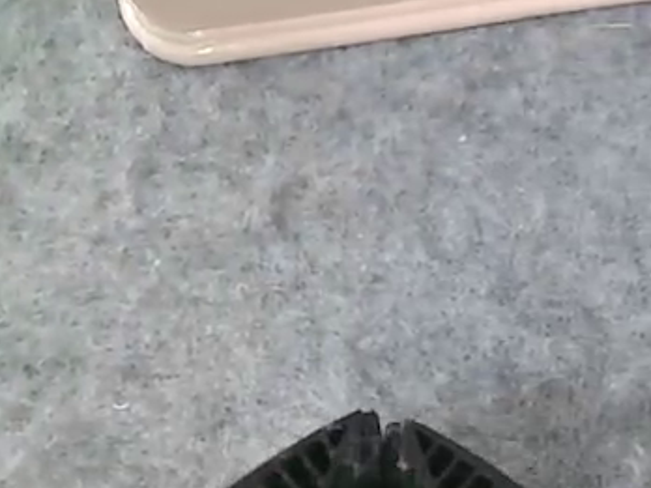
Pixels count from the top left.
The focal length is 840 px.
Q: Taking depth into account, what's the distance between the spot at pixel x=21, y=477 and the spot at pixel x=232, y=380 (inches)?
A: Around 1.7 in.
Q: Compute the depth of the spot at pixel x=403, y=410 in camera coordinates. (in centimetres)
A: Around 15.7 cm.
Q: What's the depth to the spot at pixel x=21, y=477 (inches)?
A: Around 6.7 in.
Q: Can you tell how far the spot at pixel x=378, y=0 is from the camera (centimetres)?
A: Around 17.8 cm.
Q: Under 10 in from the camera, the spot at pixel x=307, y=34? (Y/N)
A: Y.
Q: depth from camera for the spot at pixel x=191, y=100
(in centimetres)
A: Around 19.0 cm.
